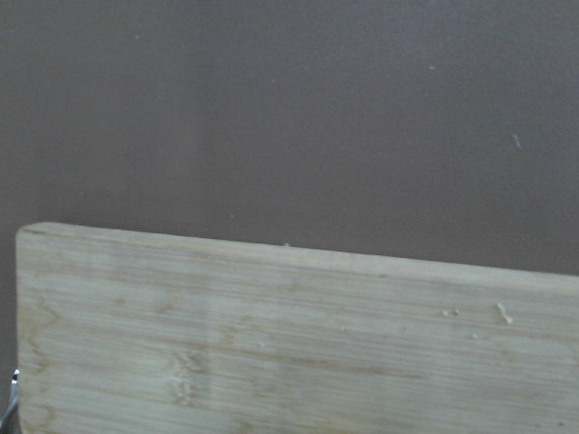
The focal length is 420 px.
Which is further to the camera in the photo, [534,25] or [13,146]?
[13,146]

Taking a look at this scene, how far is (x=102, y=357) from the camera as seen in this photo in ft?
0.536

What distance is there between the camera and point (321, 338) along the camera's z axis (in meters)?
0.151

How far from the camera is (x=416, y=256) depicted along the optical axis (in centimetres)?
16.1

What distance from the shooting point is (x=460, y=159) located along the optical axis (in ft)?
0.512

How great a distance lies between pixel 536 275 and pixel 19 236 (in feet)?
0.638

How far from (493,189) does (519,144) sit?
0.019 metres

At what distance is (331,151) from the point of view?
16.2 centimetres

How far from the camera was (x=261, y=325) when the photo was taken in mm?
153

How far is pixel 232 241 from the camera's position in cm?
16.5

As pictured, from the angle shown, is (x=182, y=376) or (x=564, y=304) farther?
(x=182, y=376)

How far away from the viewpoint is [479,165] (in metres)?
0.155

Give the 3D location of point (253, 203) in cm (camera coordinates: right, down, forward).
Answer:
(-1.5, -0.5, 16.9)

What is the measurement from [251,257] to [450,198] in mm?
78

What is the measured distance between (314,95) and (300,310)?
0.267 feet

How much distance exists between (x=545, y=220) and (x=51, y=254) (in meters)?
0.187

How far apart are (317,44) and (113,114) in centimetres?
8.8

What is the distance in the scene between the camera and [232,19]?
0.163m

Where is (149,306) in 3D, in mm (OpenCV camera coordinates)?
(-53, 34, 159)

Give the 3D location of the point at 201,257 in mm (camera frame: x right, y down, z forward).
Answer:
(-33, 15, 154)

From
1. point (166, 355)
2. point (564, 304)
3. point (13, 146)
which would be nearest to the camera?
point (564, 304)

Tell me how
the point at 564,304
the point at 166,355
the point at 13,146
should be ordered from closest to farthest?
the point at 564,304
the point at 166,355
the point at 13,146

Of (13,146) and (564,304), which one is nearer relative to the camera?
(564,304)
